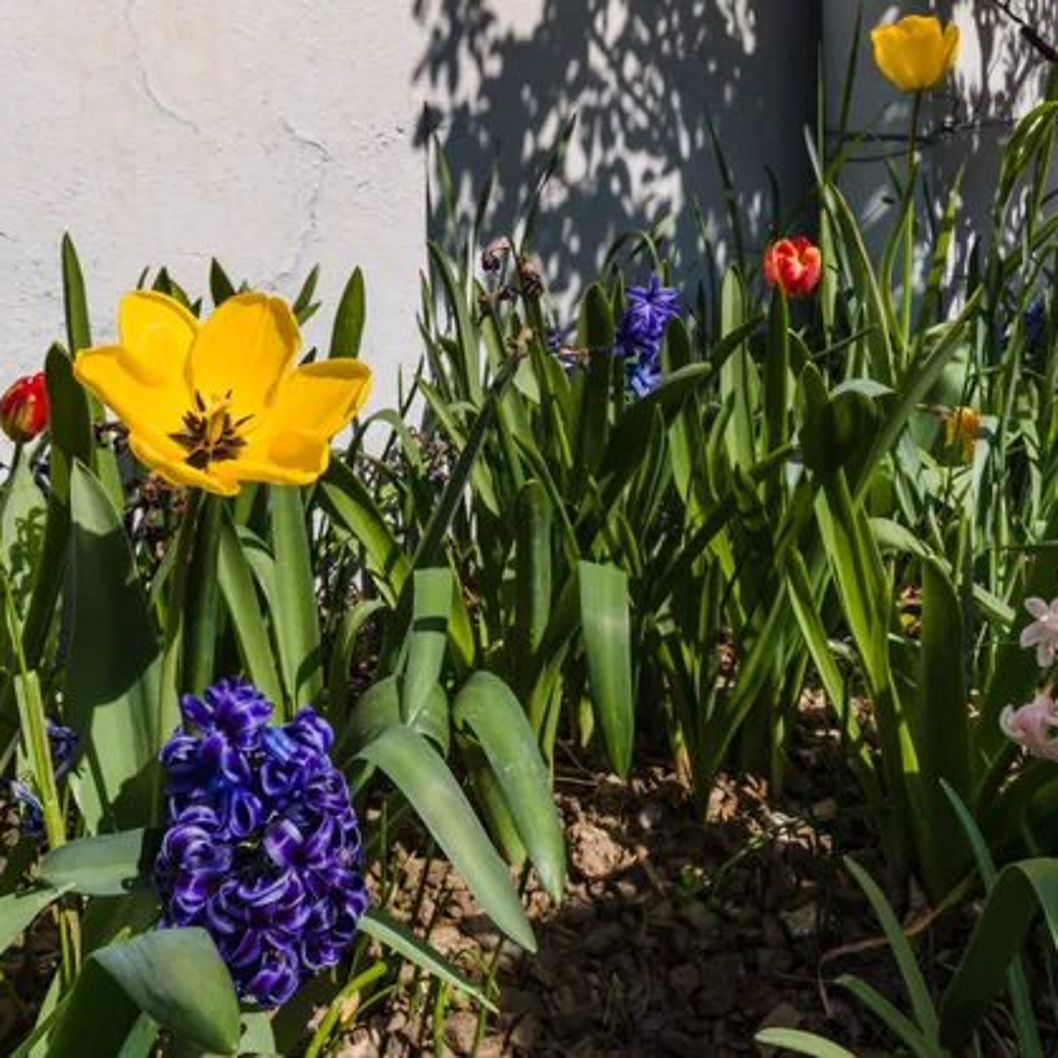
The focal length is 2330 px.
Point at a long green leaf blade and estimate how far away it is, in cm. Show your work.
Pixel: (450, 824)
Endpoints: (387, 728), (536, 948)
Apparent size = sqrt((536 - 387)^2 + (948 - 728)^2) = 266 px
Real size ≈ 10.8 cm
Depth = focal length * real size / apparent size = 2330 * 10.8 / 266 = 94.6 cm
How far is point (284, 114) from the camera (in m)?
1.69
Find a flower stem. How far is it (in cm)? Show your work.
Pixel: (178, 607)
Endpoints: (162, 725), (193, 488)
Apparent size = sqrt((193 - 162)^2 + (725 - 488)^2) = 239 px
Real size ≈ 9.5 cm
Depth = focal length * real size / apparent size = 2330 * 9.5 / 239 = 92.6 cm
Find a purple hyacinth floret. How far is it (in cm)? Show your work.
Pixel: (258, 842)
Endpoints: (225, 680), (289, 996)
Apparent size = sqrt((289 - 225)^2 + (996 - 680)^2) = 322 px
Real size ≈ 12.5 cm
Depth = focal length * real size / apparent size = 2330 * 12.5 / 322 = 90.5 cm
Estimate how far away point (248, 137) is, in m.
1.66
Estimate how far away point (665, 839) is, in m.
1.33
